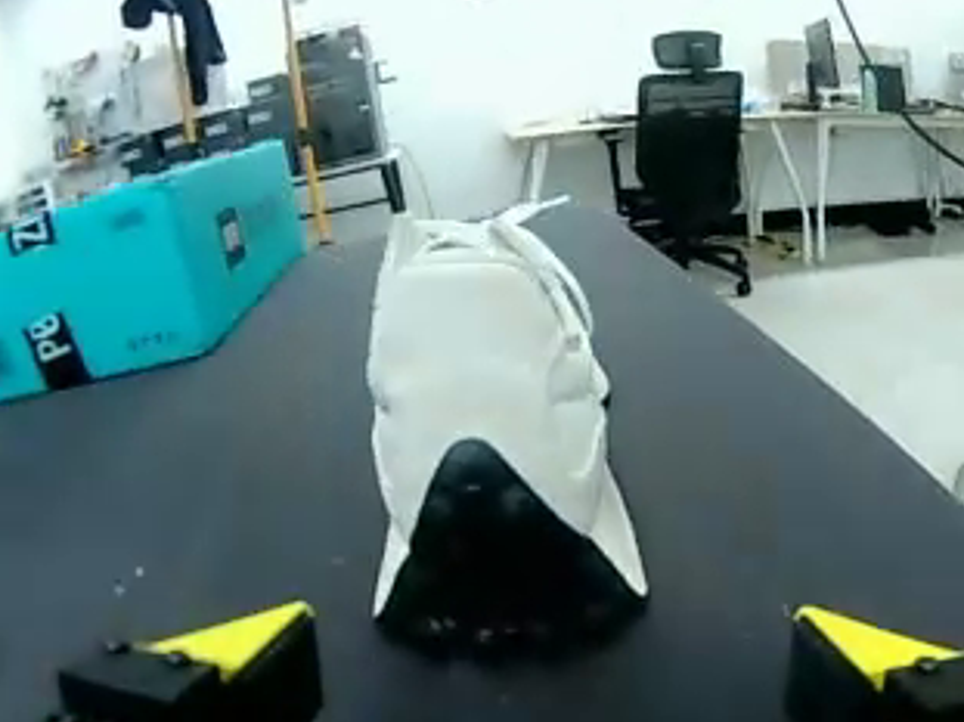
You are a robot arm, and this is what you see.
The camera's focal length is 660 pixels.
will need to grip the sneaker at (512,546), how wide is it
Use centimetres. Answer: 6.7 centimetres
